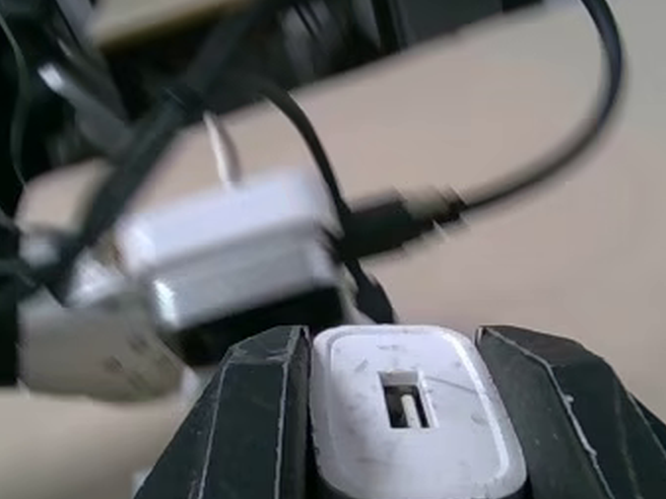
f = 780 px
Pixel (219, 251) to the white charger near (410, 454), how far? Round it. Spell it out.
ten centimetres
how far away is the white charger near (410, 454) from the camera in this shot
Round it. Spell it out.
eight centimetres
Pixel (464, 387) closer than 4 centimetres to the lens? (yes/no)
no
Tell me the distance between pixel (103, 208) and pixel (464, 387). Round it. Spell it out.
thirteen centimetres
Is the separation between pixel (219, 251) and the camera under 8.3 centimetres? (yes/no)
no
In this picture, how far from the camera is pixel (255, 286)? Round it. Spell it out.
seventeen centimetres
